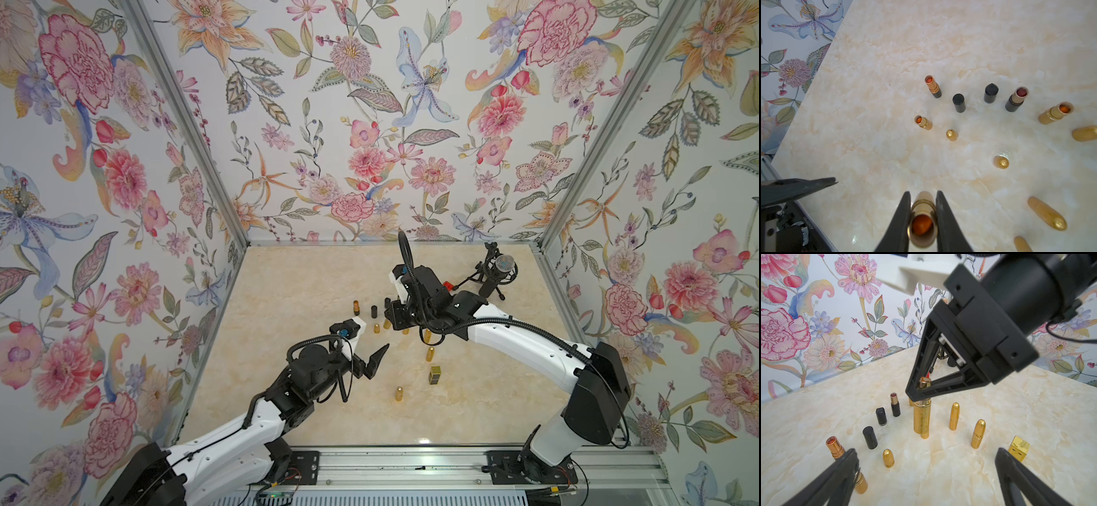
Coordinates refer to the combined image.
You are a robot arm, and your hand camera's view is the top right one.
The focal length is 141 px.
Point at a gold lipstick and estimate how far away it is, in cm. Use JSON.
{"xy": [922, 220], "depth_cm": 7.4}
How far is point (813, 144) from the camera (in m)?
0.421
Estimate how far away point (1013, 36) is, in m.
0.287
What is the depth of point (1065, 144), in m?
0.221
